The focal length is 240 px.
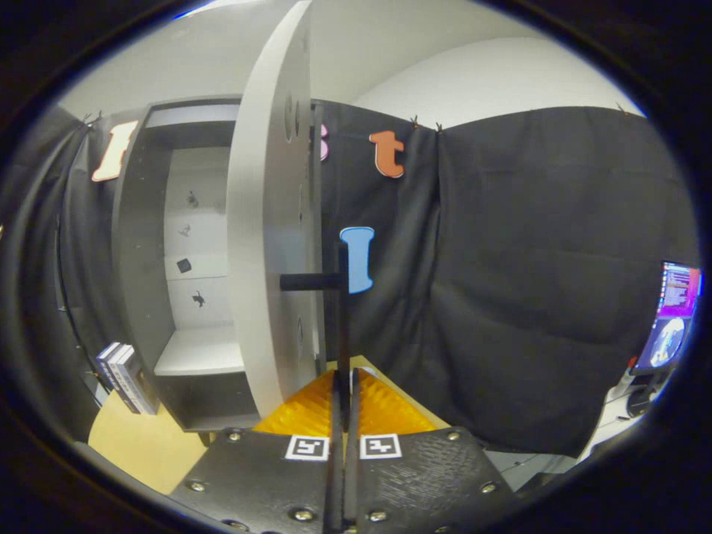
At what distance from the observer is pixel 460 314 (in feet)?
3.640

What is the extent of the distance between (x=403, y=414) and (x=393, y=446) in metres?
0.029

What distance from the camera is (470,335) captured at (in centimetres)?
105.3

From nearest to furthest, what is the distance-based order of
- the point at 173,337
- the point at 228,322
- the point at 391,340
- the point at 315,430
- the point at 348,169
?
the point at 315,430
the point at 173,337
the point at 228,322
the point at 348,169
the point at 391,340

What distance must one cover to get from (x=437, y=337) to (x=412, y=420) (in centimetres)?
130.6

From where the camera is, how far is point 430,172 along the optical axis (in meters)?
1.140

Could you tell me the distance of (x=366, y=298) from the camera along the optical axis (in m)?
1.169

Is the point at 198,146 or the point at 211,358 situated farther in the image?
the point at 198,146

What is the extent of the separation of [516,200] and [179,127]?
3.693 feet

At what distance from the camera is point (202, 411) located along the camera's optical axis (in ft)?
1.357

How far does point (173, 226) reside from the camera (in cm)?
52.5

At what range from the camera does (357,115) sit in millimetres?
946

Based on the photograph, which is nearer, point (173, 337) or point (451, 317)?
point (173, 337)

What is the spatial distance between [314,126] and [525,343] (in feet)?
3.678

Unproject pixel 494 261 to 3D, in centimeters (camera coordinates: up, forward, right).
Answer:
(3.3, 93.7, 60.0)

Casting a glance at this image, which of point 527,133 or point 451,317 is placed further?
point 451,317

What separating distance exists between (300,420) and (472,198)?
3.830ft

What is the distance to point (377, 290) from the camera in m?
1.175

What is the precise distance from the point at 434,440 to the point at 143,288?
1.794 ft

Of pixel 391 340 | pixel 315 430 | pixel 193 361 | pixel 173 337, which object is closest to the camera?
pixel 315 430

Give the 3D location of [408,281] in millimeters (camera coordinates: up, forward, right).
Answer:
(-83, 1217, 266)

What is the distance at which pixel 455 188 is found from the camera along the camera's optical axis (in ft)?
3.543

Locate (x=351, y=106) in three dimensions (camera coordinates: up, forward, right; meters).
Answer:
(0.887, 0.925, -0.016)
